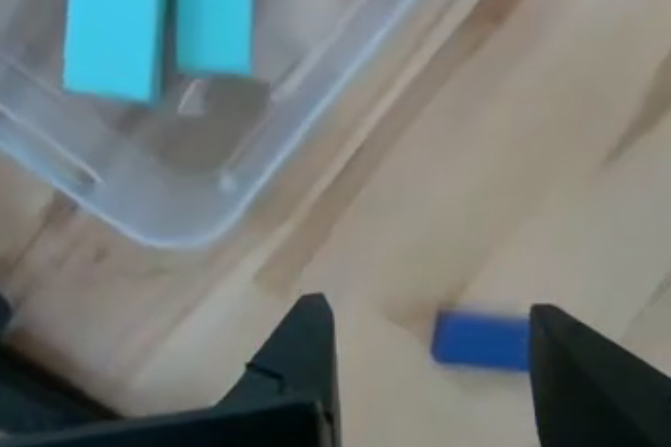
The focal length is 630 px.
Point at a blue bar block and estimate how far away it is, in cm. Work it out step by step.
Pixel: (479, 339)
Edges: (479, 365), (484, 315)
Size in pixels = sqrt((484 - 479)^2 + (365 - 315)^2) = 50 px
Actual size: about 2.5 cm
Depth = focal length * actual size / size in pixels = 630 * 2.5 / 50 = 31.5 cm
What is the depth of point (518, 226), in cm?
31.9
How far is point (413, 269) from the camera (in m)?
0.308
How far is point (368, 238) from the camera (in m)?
0.299
